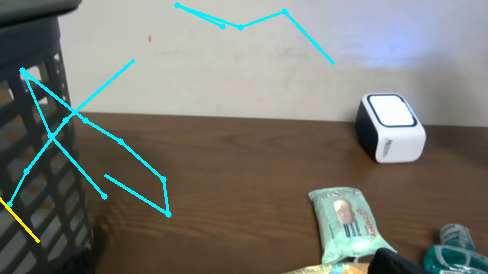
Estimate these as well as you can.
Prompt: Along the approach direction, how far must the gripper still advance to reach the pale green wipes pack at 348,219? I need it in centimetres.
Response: 22.1 cm

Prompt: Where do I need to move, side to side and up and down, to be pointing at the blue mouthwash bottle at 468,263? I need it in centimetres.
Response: 26.1 cm right and 16.6 cm down

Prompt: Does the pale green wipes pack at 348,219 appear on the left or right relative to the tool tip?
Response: right

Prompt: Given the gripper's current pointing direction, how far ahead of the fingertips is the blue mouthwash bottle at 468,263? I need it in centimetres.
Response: 16.2 cm

